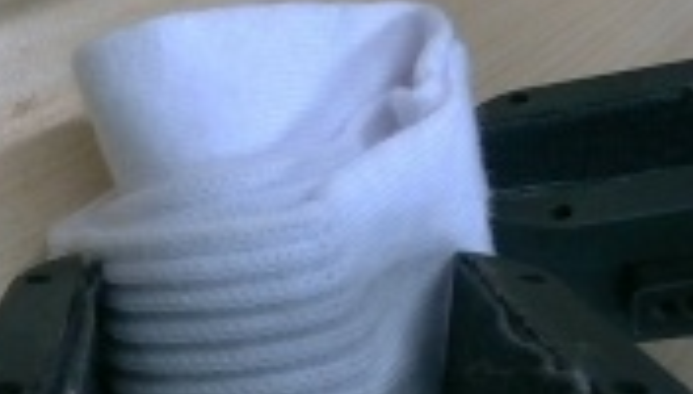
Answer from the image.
Do you think the spot at pixel [257, 167] or the spot at pixel [667, 1] is closer to the camera?
[A] the spot at pixel [257, 167] [B] the spot at pixel [667, 1]
[A] the spot at pixel [257, 167]
Do you think the spot at pixel [135, 325] or the spot at pixel [49, 65] is closer to the camera?
[A] the spot at pixel [135, 325] [B] the spot at pixel [49, 65]
[A] the spot at pixel [135, 325]
Tell me how far into the scene the spot at pixel [88, 392] sits, measured from the camera.
[A] 7.6 cm [B] 20.6 cm [C] 12.5 cm [D] 33.8 cm
[A] 7.6 cm
From the camera, how far is the spot at pixel [206, 309]?
[A] 8.0 cm [B] 16.4 cm
[A] 8.0 cm
Less than 5 cm from the camera: is that where the spot at pixel [533, 392] is?
[A] Yes [B] No
[B] No
How far off is the spot at pixel [533, 392] from the spot at pixel [257, 167]?
[A] 3.3 cm [B] 5.0 cm [C] 7.5 cm
[A] 3.3 cm
